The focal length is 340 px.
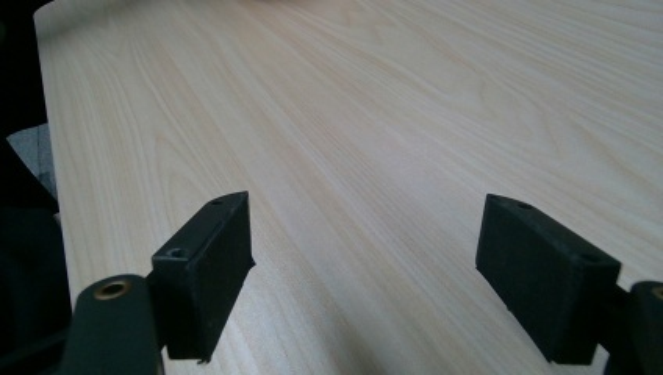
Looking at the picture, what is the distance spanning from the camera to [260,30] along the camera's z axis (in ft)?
0.951

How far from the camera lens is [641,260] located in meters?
0.131

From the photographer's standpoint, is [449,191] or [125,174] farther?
[125,174]

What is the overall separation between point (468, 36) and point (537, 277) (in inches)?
8.17

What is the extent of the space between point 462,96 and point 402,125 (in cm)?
4.1

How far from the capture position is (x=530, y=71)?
20.3 centimetres

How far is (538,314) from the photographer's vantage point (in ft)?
0.246

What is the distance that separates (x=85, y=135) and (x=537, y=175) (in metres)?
0.292

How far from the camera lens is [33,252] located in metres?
0.270

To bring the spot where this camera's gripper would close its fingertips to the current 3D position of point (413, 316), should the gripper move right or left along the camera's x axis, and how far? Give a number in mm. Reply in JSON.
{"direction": "right", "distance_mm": 24}

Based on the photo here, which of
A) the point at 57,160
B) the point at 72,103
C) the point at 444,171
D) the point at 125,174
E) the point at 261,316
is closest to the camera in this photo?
the point at 261,316

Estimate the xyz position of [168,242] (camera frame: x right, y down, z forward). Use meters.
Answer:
(-0.034, 0.012, 0.070)

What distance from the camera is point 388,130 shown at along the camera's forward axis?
0.638 feet

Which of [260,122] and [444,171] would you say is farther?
[260,122]

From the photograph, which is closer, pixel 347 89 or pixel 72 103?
pixel 347 89

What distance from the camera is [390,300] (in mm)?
139

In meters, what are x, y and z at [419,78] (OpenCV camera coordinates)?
(0.057, -0.069, 0.217)

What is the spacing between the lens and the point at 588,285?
0.064 metres

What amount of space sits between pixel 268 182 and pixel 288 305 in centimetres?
7.0

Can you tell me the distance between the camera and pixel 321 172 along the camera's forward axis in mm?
185

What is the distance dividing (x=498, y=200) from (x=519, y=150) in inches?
3.75

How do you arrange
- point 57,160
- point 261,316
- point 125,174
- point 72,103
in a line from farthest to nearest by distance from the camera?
1. point 72,103
2. point 57,160
3. point 125,174
4. point 261,316

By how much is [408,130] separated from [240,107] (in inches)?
4.55

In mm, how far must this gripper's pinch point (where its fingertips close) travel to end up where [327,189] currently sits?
66

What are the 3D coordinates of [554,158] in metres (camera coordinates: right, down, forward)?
(0.109, -0.014, 0.165)

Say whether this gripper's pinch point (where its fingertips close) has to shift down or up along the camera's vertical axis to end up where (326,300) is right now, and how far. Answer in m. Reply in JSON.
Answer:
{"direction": "down", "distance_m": 0.041}

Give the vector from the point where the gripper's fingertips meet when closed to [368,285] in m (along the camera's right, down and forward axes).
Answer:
(0.007, 0.035, 0.032)
